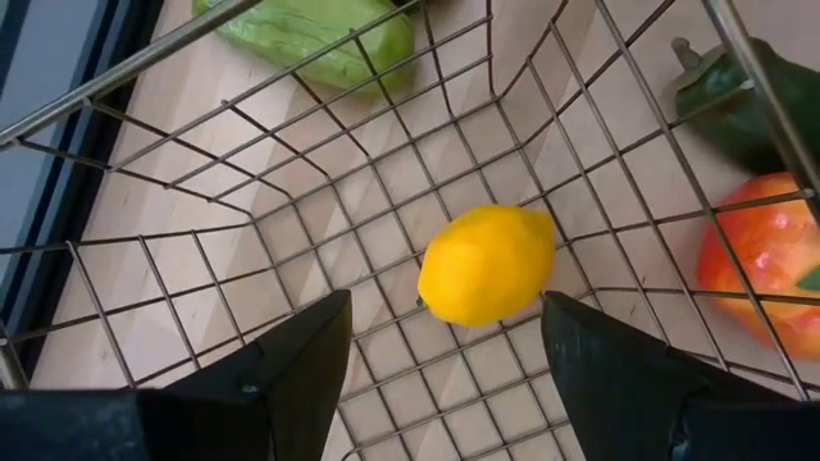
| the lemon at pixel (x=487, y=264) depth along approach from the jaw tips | 3 in |
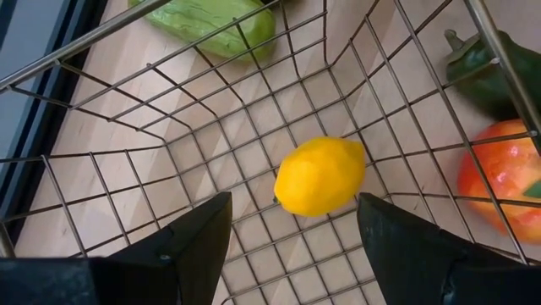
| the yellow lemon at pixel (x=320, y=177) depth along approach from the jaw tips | 3 in |
